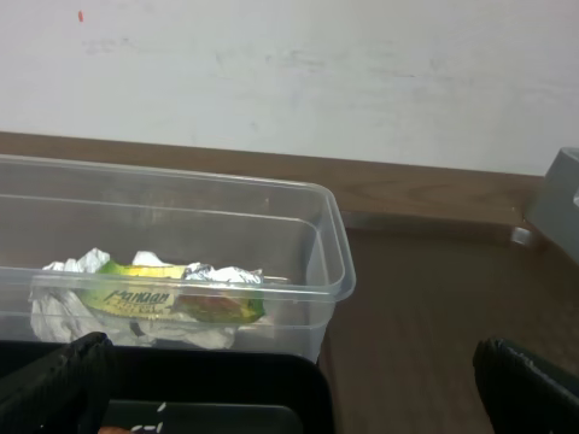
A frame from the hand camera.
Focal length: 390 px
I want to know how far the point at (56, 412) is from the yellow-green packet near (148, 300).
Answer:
15.1 centimetres
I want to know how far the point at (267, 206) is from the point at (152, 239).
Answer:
10.5 centimetres
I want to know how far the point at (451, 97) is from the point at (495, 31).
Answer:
10.5 centimetres
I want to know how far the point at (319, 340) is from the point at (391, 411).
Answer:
7.3 centimetres
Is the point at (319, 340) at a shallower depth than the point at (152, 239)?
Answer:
Yes
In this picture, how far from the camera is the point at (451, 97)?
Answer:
60.8 centimetres
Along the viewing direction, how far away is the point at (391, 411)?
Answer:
26.2 centimetres
